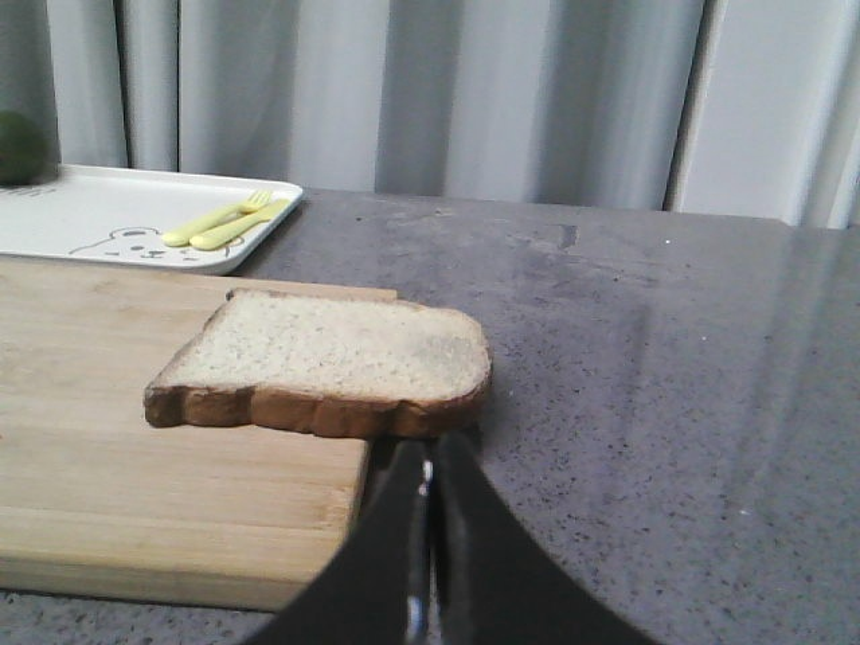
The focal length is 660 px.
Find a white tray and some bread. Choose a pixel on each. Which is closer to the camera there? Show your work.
White tray: pixel (97, 214), depth ≈ 57.2 cm
Bread: pixel (320, 366), depth ≈ 28.8 cm
Depths: 28.8 < 57.2
Answer: bread
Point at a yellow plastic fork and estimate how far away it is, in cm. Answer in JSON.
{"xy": [180, 235], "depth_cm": 51.4}
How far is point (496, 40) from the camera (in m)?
0.703
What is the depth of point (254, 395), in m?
0.268
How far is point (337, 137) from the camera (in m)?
0.757
